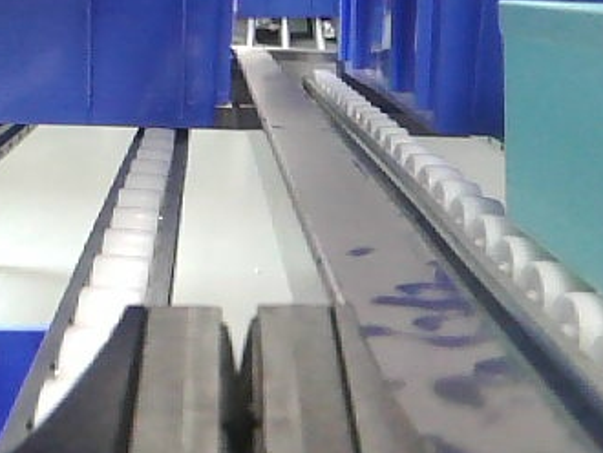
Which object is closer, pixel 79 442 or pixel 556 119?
pixel 79 442

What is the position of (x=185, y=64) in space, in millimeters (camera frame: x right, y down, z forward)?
(-82, -114, 629)

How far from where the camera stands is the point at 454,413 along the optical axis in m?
0.248

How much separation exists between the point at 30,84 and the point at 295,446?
0.585m

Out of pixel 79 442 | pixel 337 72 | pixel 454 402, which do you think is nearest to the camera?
pixel 79 442

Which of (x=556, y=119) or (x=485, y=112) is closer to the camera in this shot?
(x=556, y=119)

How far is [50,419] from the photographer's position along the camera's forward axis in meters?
0.088

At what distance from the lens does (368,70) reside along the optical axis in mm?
909

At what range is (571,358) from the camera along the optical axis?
327 mm

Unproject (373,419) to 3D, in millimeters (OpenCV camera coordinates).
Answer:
(7, 18, 91)

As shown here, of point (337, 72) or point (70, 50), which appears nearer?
point (70, 50)

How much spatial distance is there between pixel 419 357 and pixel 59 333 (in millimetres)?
136

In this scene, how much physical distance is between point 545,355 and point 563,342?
0.010 meters

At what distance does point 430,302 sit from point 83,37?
396 millimetres

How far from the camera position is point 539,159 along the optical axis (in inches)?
15.51

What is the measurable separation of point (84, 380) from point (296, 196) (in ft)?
1.236

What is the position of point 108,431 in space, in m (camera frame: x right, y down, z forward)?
(-0.018, 0.019, 0.086)

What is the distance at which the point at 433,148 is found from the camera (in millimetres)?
654

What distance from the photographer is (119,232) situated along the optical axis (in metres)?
0.458

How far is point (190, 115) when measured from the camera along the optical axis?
649 mm

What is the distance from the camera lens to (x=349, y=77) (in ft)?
3.173

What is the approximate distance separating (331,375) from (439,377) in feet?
0.538

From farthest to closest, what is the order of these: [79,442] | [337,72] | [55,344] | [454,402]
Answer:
[337,72] → [55,344] → [454,402] → [79,442]
